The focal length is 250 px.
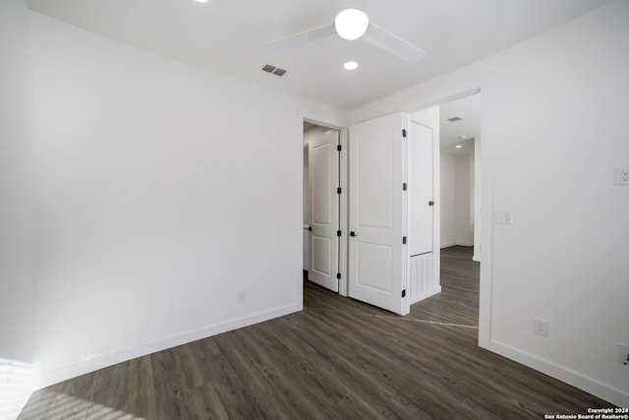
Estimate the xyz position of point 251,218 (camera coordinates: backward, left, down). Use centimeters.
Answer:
(-284, 71, 10)

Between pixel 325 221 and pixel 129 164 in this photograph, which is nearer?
pixel 129 164

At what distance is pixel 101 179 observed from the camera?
2.06 meters

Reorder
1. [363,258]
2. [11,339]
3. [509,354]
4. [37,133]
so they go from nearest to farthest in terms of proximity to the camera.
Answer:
1. [11,339]
2. [37,133]
3. [509,354]
4. [363,258]

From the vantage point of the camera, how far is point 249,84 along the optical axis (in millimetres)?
2814

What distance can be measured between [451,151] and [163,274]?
817 centimetres

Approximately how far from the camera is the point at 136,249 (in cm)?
220

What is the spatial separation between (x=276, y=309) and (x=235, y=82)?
262cm

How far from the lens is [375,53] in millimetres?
2275

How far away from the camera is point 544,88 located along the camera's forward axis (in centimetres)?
201

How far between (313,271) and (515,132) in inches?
128

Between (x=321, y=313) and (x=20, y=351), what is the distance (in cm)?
251

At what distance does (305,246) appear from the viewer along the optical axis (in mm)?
5055

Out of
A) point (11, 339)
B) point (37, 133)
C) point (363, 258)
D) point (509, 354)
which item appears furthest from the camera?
point (363, 258)

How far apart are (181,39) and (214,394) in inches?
109

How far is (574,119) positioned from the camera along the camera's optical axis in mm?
1875

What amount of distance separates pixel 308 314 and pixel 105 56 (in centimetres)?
318

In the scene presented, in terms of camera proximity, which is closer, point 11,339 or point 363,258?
point 11,339

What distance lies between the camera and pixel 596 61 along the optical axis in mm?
1787

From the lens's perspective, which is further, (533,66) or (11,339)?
(533,66)

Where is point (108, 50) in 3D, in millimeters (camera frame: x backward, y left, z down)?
(-2090, 1708, -1320)

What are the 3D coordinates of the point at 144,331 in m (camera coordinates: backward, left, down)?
(-2.23, 1.50, 1.08)

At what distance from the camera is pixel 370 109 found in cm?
347
